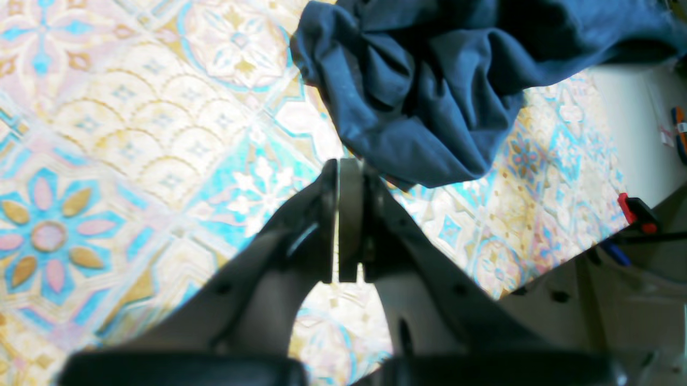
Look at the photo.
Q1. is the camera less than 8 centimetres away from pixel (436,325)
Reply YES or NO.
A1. YES

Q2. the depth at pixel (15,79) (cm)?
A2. about 16.3 centimetres

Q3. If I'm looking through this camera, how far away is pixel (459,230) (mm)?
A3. about 322 millimetres

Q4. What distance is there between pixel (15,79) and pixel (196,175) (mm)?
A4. about 108 millimetres

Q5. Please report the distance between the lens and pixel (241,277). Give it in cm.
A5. about 6.5 centimetres

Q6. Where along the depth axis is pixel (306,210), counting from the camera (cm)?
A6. about 8.8 centimetres

